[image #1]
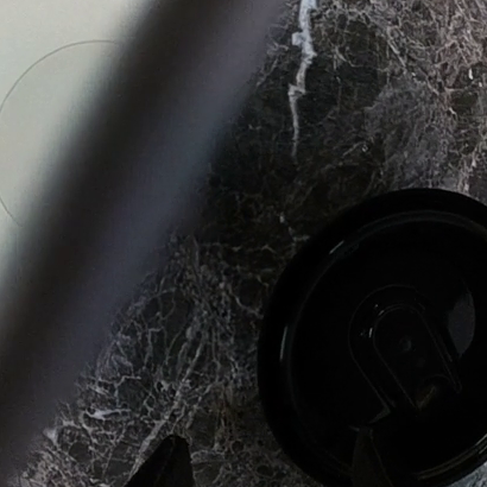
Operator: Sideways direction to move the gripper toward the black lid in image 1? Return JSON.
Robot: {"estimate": "right"}
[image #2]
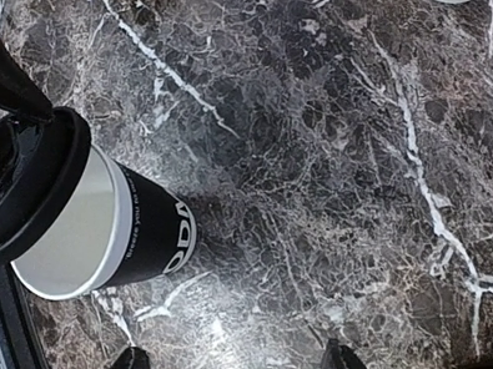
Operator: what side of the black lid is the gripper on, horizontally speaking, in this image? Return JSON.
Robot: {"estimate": "right"}
